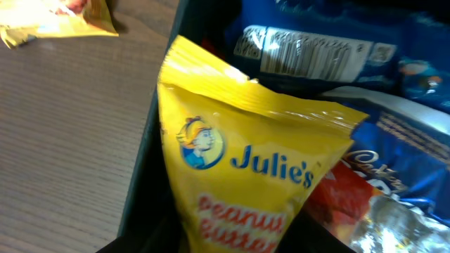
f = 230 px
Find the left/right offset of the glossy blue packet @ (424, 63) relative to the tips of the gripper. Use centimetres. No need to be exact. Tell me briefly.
My estimate is 7 centimeters to the right.

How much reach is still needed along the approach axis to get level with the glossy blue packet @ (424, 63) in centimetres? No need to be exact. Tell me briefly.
Roughly 1 centimeter ahead of the tips.

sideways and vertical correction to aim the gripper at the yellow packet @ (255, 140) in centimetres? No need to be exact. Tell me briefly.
About 1 centimeter to the right and 4 centimeters up.

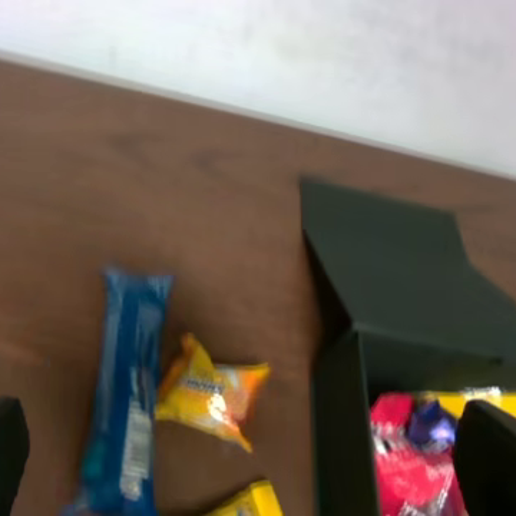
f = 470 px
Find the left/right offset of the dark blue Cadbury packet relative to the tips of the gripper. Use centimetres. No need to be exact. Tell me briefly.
My estimate is 7 centimeters to the left.

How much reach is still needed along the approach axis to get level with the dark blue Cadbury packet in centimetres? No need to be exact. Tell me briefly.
Roughly 11 centimeters ahead of the tips.

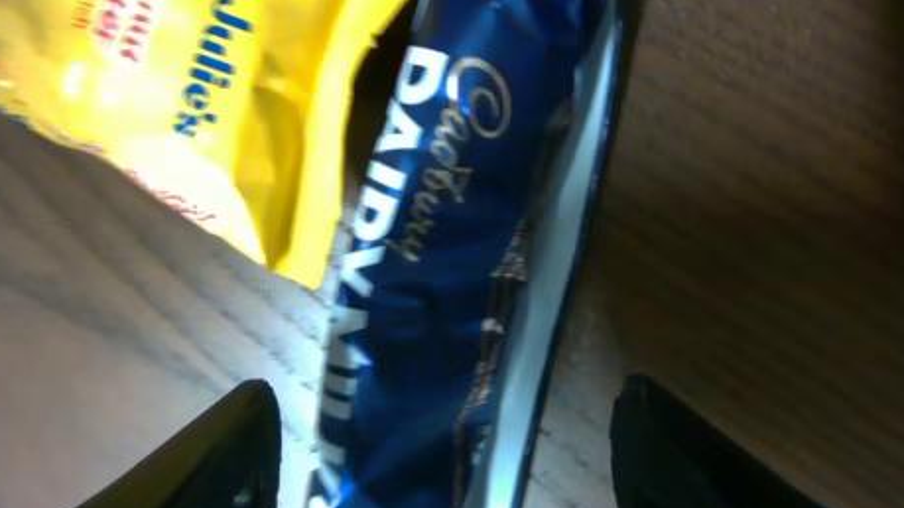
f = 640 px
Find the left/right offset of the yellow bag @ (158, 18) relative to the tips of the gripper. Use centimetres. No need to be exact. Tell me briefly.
My estimate is 5 centimeters to the left.

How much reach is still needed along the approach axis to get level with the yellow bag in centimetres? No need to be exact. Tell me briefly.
Roughly 4 centimeters ahead of the tips.

